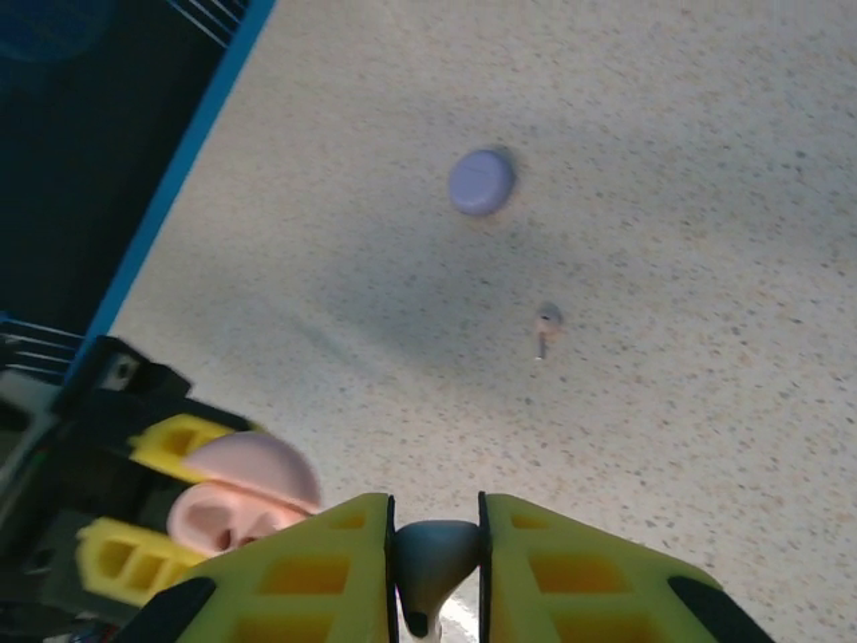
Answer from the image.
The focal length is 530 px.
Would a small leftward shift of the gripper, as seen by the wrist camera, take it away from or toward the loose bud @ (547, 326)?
away from

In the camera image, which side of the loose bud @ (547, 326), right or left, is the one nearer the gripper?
left

